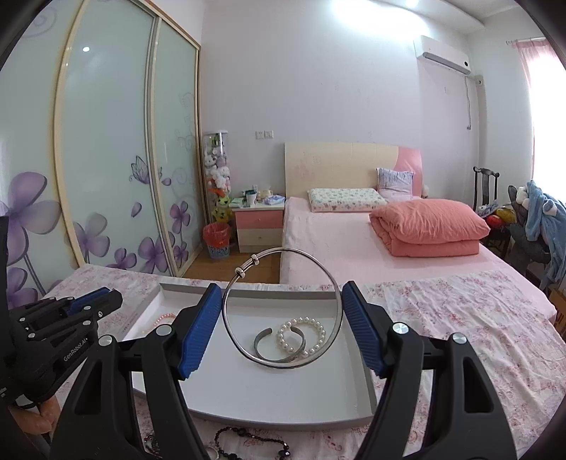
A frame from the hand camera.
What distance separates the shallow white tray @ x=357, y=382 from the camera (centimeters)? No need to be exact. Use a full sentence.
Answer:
The distance from the camera to the shallow white tray @ x=357, y=382 is 20 cm.
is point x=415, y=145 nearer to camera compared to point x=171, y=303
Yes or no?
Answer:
No.
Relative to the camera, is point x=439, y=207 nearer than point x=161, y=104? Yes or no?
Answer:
Yes.
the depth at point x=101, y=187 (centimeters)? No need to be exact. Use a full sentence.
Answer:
Point x=101, y=187 appears at a camera distance of 85 cm.
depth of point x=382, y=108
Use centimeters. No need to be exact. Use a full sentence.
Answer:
Looking through the camera, point x=382, y=108 is about 184 cm away.
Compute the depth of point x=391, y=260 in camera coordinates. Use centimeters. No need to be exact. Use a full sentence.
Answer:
From the lens, point x=391, y=260 is about 103 cm away.
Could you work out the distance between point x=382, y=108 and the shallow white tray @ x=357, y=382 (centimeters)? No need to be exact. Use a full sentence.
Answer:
In the real scene, point x=382, y=108 and the shallow white tray @ x=357, y=382 are separated by 239 cm, point to point.
